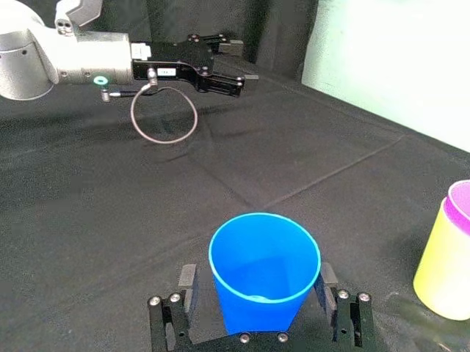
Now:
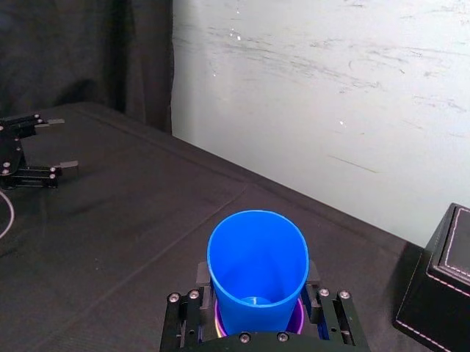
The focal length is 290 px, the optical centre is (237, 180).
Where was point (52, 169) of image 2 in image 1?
[238, 79]
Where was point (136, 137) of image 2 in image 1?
[275, 85]
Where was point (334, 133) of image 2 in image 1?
out of view
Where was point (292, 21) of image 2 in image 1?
out of view
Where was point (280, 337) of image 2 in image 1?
on the gripper
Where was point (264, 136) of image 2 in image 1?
[400, 103]
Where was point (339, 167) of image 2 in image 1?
out of view
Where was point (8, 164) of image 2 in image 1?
[206, 68]
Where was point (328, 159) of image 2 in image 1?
out of view
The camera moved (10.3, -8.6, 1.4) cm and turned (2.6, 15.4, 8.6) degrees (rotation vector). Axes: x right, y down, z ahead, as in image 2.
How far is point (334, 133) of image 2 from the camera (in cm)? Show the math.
Same point in image 1: out of view, so can't triangulate
Estimated depth ≈ 68.5 cm
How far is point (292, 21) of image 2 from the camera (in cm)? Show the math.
Same point in image 1: out of view, so can't triangulate
Estimated depth ≈ 64.5 cm
